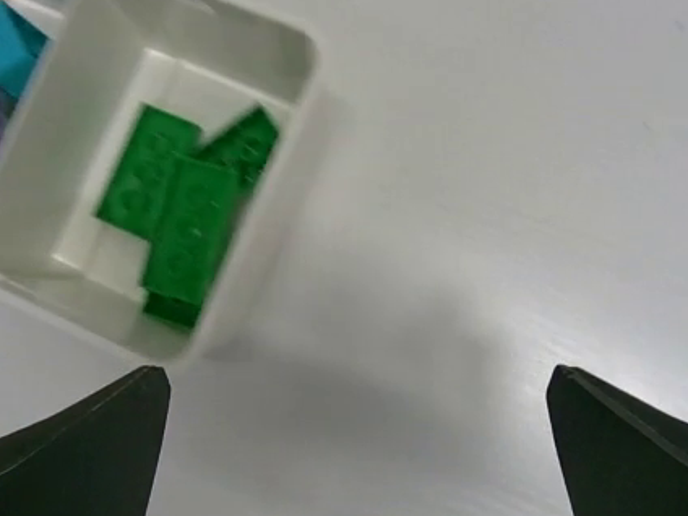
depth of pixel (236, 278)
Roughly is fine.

241 mm.

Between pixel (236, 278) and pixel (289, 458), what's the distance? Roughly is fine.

115 mm.

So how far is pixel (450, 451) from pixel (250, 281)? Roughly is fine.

125 mm.

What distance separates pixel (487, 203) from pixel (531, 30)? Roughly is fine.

91 mm.

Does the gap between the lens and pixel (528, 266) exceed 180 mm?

Yes.

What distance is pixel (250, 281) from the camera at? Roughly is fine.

290 mm.

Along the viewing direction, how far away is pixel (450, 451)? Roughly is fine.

301 mm.

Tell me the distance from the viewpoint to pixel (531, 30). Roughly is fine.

321 mm.

